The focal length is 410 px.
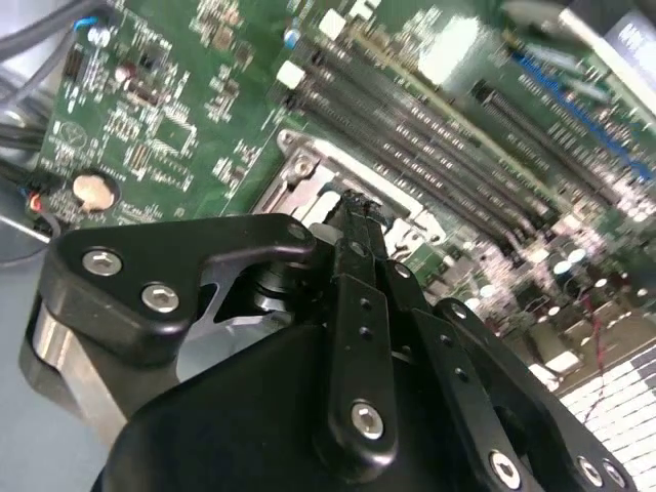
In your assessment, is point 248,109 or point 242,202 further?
point 242,202

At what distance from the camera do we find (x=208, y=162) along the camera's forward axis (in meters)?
0.198

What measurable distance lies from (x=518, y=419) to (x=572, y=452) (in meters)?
0.014

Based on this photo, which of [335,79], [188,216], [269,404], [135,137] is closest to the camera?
[269,404]

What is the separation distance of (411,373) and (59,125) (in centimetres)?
19.5

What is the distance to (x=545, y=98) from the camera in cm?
17.7

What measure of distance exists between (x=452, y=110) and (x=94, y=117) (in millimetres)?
163

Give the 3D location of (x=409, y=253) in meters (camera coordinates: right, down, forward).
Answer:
(0.045, 0.005, 0.220)

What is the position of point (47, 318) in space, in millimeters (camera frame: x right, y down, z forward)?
(-48, 13, 70)

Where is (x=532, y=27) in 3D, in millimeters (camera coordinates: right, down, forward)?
(66, -69, 128)

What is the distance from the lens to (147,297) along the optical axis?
6.9 cm

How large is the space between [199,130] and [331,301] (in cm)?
13.1

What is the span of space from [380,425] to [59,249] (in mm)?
61

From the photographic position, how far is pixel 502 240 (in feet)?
0.704

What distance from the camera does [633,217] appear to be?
0.686 ft

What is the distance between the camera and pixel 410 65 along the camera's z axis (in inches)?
6.70

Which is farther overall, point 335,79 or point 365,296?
point 335,79

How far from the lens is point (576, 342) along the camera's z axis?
0.238 metres

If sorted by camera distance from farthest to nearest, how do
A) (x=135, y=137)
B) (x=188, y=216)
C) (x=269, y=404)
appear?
(x=188, y=216), (x=135, y=137), (x=269, y=404)

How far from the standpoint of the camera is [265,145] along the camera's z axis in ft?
0.630

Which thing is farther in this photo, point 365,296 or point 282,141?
point 282,141

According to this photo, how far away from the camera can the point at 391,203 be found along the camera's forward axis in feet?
0.676

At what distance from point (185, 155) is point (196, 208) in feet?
0.097
